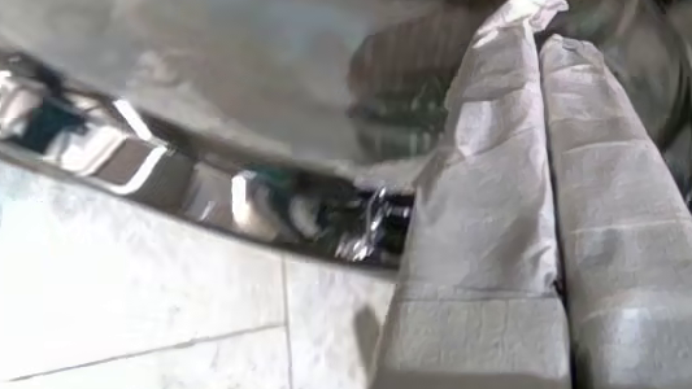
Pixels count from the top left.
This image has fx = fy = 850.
Q: i need the depth for point 220,327
A rough figure will do.
A: 98 cm.
Q: With point 90,381 as zero, what's the depth of point 356,319? A rough figure will do.
A: 19 cm.
Q: Say whether point 95,376 is located less than 200 cm from the camera that shot this. Return a boolean.
A: True
Q: Looking at this photo, what's the depth of point 66,276? A rough figure will do.
A: 89 cm.
Q: Find the distance between point 66,276 and point 95,376. A rough figure will do.
A: 10 cm.
Q: In three-dimensional space, how far apart are point 220,327 and point 356,319? A rough figure will do.
A: 19 cm.
